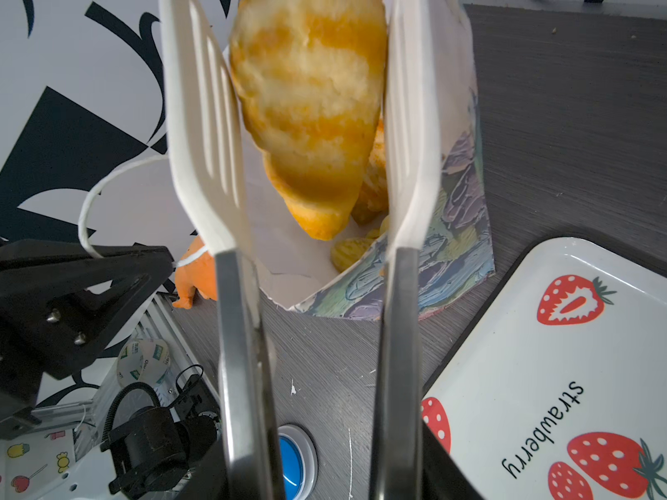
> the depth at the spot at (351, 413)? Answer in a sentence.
The estimated depth of the spot at (351, 413) from the camera is 36.9 centimeters.
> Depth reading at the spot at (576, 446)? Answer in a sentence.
In this image, the depth of the spot at (576, 446) is roughly 26.6 centimeters.
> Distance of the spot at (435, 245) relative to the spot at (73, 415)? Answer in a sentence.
distance from the spot at (73, 415) to the spot at (435, 245) is roughly 83.0 centimeters
